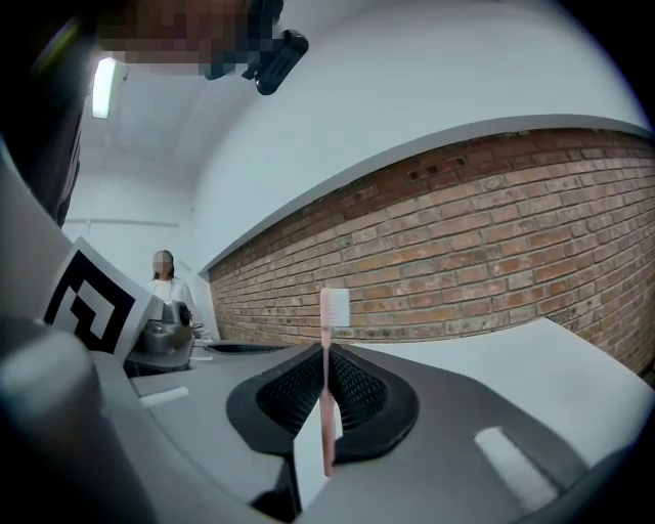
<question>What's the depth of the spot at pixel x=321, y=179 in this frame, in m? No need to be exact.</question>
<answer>0.55 m.</answer>
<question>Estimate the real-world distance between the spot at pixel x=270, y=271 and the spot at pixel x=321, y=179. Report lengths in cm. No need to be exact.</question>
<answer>63 cm.</answer>
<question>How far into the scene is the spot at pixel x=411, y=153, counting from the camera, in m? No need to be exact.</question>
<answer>0.43 m.</answer>
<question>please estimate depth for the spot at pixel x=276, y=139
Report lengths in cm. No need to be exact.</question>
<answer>70 cm.</answer>
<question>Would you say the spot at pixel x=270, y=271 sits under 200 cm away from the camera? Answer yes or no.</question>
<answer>Yes.</answer>
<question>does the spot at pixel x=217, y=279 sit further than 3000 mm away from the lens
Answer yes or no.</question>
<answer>No.</answer>
